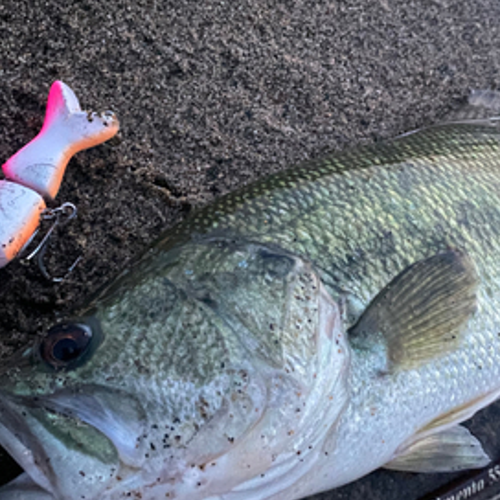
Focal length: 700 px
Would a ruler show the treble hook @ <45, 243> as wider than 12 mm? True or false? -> True.
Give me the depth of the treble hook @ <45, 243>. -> 355 mm.
